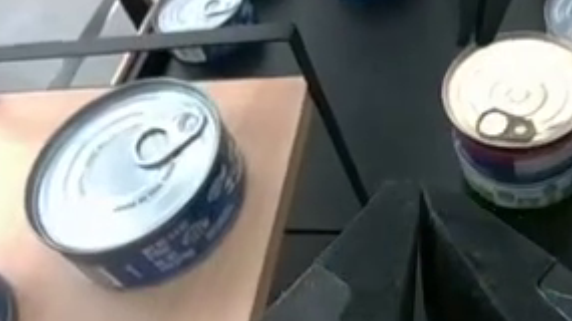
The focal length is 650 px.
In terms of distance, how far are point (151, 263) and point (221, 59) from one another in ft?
1.099

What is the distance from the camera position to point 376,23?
53.4 centimetres

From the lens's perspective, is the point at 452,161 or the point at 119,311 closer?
the point at 119,311

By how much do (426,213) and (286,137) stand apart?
0.207m

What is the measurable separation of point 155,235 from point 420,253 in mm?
173

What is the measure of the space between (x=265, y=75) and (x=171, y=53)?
10.2 cm

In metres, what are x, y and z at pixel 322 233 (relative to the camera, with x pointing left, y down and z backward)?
(-0.025, 0.048, -0.437)

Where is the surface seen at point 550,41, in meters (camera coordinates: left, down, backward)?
(-0.158, -0.071, -0.368)

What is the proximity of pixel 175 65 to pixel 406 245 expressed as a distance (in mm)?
527

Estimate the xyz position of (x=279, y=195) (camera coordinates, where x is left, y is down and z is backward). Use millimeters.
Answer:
(2, 14, -279)

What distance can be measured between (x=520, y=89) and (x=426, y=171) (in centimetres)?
9.8

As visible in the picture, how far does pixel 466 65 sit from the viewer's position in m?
0.380

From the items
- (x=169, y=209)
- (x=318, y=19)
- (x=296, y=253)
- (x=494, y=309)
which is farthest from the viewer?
(x=318, y=19)

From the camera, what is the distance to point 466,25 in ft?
0.633

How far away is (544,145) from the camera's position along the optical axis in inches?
13.33

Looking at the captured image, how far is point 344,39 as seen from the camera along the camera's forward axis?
1.756 ft

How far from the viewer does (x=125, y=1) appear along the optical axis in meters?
0.647

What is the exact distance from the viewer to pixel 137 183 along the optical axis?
26.7cm

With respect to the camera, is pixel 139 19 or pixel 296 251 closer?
pixel 296 251

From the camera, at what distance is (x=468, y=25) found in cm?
19.3

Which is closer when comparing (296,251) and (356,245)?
(356,245)

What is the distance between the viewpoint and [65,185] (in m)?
0.277

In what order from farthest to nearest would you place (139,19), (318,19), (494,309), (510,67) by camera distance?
(139,19) → (318,19) → (510,67) → (494,309)
